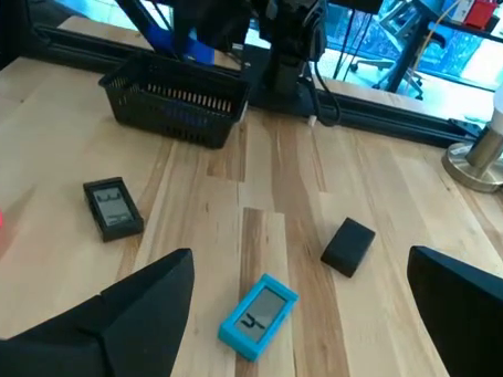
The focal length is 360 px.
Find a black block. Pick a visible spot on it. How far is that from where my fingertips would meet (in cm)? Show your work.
Where the fingertips would meet: at (309, 259), depth ≈ 10.9 cm
Black block: at (348, 245), depth ≈ 35.2 cm
Ahead = object depth − fingertip depth = 35.2 − 10.9 = 24.3 cm
Right of the fingertips ≈ 6.2 cm
Down from the fingertips ≈ 2.8 cm
Distance = √(ahead² + right² + down²) = √(24.3² + 6.2² + 2.8²) = 25.2 cm
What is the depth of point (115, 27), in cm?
61.9
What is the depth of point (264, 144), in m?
0.478
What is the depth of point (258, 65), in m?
0.601
